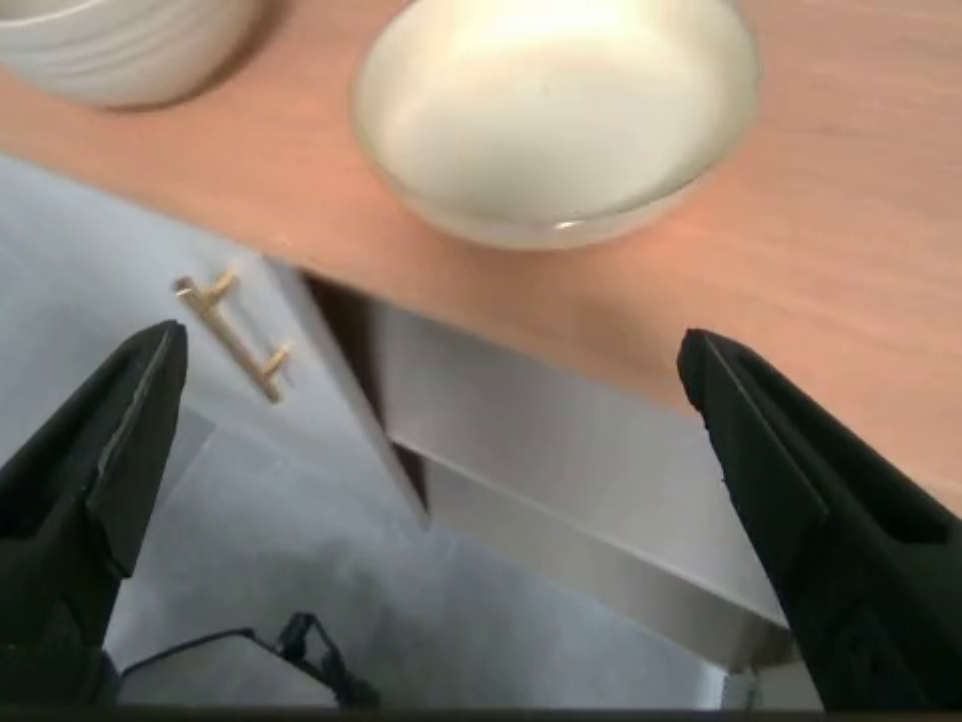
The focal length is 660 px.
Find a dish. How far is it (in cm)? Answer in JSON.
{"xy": [554, 101], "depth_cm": 26.2}
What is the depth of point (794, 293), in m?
0.20
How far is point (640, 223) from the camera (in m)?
0.21
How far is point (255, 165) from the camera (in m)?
0.28
